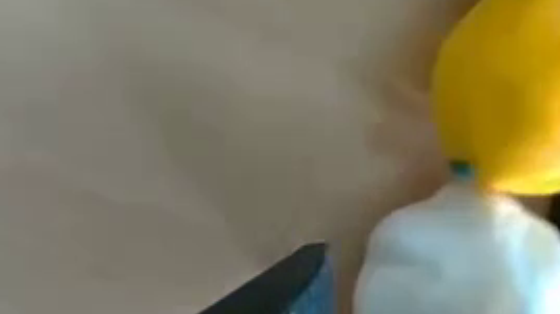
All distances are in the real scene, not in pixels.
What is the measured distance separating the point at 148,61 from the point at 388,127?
0.061 metres

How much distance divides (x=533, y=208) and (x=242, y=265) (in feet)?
0.272

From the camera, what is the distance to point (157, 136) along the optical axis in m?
0.168

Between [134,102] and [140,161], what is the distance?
0.045 ft

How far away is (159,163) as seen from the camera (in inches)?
6.65

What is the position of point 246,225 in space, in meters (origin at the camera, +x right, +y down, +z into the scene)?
(-0.007, 0.017, 0.174)

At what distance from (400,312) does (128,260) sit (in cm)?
6.6

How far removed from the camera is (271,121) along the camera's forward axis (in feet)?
0.566

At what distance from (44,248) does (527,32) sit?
0.389 ft

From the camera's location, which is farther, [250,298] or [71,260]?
[71,260]

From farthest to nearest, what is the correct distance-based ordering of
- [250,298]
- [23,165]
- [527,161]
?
[23,165]
[527,161]
[250,298]

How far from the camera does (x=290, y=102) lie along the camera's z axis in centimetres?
17.3

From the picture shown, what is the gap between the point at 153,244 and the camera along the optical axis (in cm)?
17.1

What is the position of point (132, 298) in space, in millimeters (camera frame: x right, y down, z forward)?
(-34, 34, 171)

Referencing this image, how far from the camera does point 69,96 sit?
0.164 m

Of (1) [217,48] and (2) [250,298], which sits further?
(1) [217,48]

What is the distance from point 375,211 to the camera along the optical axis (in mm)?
179

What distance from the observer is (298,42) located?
17.2cm

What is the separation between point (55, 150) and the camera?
0.541 ft

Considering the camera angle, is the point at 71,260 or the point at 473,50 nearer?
the point at 473,50

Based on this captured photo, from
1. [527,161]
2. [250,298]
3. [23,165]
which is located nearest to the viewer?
[250,298]

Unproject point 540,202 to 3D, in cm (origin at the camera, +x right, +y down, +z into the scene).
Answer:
(7.5, 1.3, 18.5)

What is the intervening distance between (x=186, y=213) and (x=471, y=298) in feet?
0.234
